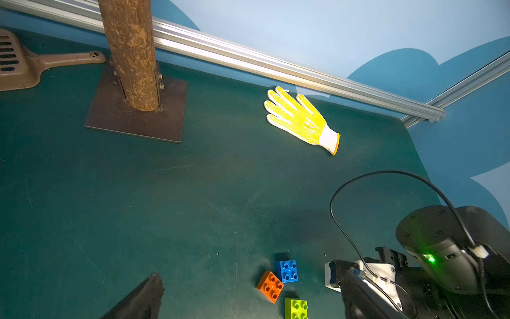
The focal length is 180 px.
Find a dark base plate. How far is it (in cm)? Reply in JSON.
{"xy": [112, 115], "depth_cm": 30.3}
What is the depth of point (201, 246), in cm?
28.3
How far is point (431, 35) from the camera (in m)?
0.419
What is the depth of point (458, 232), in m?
0.169
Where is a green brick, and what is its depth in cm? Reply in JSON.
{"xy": [296, 307], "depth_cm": 28.8}
